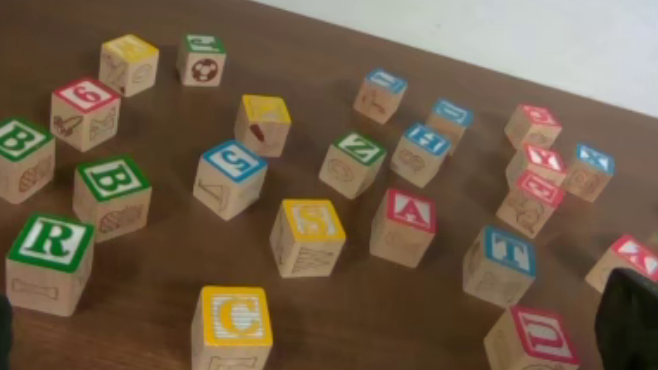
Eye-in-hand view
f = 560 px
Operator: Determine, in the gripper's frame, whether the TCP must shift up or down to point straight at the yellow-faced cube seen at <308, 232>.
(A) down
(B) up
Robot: A
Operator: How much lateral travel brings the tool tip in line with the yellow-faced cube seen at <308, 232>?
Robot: 1.1 cm to the right.
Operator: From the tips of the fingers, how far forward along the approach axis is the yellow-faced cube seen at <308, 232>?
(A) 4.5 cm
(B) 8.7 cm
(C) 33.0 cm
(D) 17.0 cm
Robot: D
